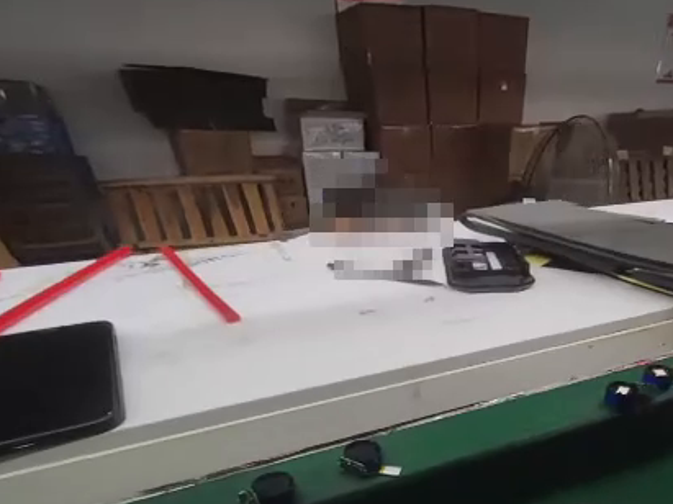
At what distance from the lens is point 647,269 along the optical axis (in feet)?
1.216

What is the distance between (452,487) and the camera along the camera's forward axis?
0.668 meters

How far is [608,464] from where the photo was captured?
0.665 m

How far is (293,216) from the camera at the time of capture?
12.181 feet

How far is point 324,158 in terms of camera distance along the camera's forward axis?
3.606 m

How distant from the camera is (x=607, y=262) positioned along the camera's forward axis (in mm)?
410

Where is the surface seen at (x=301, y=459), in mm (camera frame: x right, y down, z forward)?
(-60, 413, 747)

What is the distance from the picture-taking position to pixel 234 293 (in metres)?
0.462

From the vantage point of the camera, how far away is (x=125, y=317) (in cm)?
42.9

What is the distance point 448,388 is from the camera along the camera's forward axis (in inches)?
35.05

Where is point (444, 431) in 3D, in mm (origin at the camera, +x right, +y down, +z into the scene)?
(173, 391, 791)
